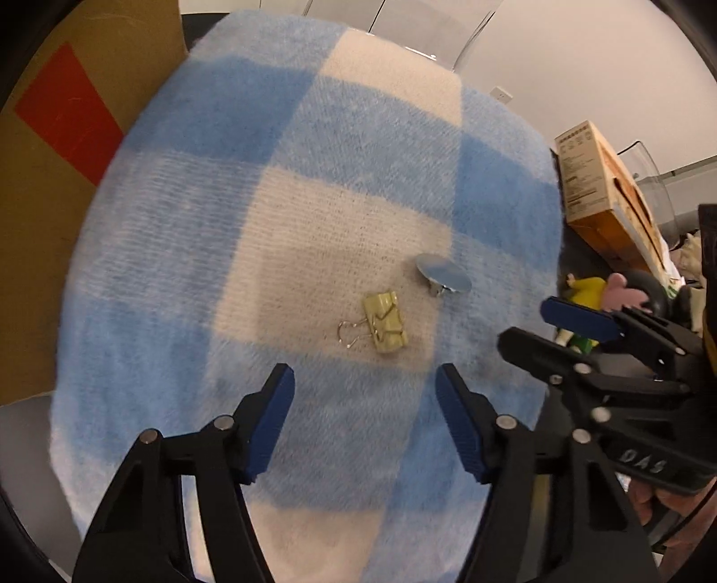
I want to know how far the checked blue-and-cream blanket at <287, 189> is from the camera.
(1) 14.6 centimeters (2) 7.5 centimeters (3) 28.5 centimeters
1
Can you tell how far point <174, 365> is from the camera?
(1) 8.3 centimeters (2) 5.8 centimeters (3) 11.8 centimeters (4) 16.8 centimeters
3
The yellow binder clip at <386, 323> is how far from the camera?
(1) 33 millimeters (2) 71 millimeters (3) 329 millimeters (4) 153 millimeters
4
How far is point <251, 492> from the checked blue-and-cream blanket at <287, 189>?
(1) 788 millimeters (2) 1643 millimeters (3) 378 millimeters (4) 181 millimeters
4
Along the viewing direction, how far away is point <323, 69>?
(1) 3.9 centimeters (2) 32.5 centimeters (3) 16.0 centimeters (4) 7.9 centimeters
3
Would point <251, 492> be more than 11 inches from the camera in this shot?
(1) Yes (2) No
2
